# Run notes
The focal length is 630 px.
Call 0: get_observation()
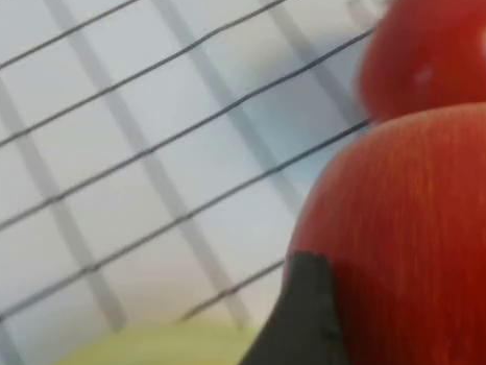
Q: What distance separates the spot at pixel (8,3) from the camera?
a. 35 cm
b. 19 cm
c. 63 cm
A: a
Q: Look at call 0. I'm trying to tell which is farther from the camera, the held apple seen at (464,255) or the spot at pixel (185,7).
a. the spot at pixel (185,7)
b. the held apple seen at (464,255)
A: a
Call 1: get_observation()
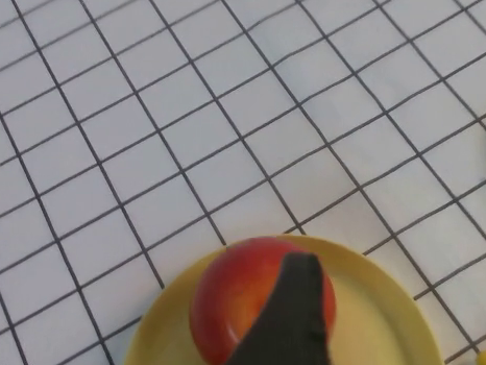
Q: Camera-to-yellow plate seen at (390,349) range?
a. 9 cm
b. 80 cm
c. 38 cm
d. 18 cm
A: c
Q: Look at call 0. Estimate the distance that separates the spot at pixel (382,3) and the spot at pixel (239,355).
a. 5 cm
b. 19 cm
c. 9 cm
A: b
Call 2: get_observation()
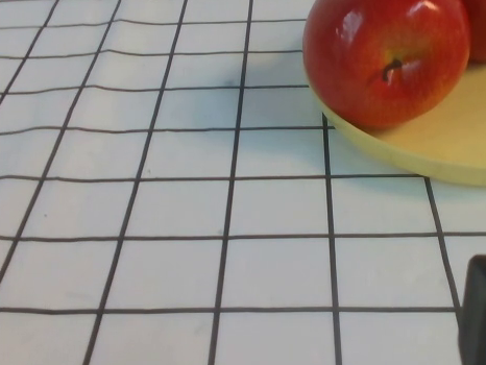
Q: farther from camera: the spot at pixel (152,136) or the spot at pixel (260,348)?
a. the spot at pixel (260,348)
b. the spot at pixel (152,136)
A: b
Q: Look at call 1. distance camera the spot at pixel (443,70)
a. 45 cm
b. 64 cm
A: a
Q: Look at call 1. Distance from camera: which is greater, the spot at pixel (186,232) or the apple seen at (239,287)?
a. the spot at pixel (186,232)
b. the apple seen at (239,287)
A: a
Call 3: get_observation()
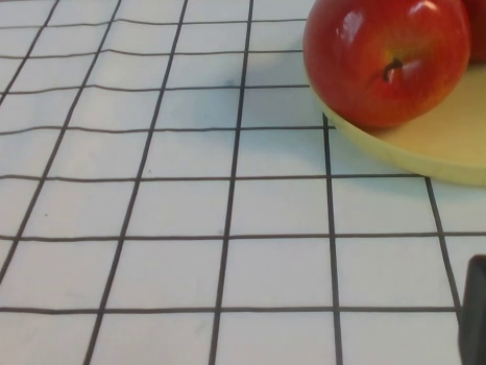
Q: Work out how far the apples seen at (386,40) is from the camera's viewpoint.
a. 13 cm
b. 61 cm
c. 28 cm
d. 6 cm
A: c
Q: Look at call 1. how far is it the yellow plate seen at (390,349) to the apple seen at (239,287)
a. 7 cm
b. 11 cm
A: b
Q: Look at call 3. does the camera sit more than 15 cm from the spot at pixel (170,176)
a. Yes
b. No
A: a
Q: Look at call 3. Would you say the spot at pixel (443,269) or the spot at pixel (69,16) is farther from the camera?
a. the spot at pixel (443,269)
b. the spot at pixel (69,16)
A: b
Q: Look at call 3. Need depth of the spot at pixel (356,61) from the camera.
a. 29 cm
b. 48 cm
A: a
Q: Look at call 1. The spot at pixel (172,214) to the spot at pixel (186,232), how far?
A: 2 cm
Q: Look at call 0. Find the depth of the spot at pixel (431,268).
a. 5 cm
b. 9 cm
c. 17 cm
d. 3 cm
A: b
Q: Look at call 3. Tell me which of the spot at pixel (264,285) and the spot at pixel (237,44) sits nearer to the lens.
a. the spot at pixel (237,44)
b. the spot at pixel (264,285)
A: b
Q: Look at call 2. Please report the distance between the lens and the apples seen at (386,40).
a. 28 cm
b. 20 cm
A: a
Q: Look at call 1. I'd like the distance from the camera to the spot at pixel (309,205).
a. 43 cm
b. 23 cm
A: a
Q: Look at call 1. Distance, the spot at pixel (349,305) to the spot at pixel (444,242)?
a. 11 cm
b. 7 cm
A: b
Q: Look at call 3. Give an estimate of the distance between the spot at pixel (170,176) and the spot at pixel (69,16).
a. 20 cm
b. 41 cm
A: a
